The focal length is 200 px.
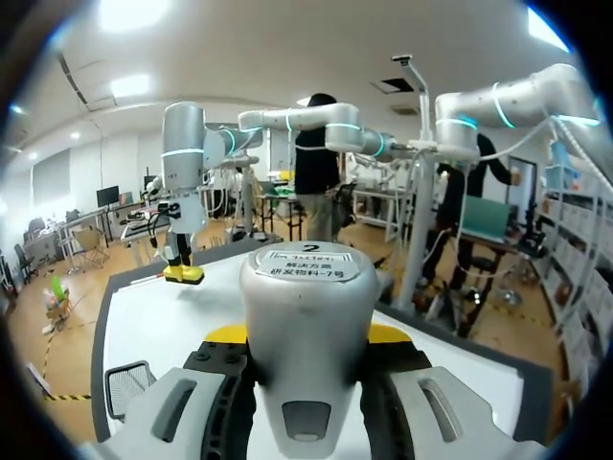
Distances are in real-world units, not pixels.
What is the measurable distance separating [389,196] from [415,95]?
2.056 m

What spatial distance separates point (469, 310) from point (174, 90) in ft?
15.720

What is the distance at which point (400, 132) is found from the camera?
160.73 inches

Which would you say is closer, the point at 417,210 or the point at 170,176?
the point at 170,176

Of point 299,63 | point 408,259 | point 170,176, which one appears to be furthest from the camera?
point 299,63

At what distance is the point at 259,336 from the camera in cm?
6.8

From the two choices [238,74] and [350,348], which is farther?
[238,74]

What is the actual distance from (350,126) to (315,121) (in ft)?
0.420

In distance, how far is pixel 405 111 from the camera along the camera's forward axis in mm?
3561

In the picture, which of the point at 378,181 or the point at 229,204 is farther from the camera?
the point at 229,204

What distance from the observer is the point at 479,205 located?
0.954 meters

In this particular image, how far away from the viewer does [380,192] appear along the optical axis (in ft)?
10.346

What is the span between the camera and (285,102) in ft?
11.966

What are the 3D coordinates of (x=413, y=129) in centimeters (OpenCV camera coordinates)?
(237.3, -250.9, 382.6)

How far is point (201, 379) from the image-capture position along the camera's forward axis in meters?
0.051

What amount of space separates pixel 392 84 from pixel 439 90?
2.670 feet

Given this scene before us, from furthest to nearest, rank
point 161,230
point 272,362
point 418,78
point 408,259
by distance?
point 161,230 > point 408,259 > point 418,78 > point 272,362

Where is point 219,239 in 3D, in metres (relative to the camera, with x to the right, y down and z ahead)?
(-1.414, 0.028, 2.908)

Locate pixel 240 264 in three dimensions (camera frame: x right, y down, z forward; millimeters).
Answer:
(-236, 89, 646)

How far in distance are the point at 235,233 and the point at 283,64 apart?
2465 mm

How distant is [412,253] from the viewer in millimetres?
1016

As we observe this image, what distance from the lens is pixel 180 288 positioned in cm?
47.3

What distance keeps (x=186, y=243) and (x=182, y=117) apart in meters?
0.300
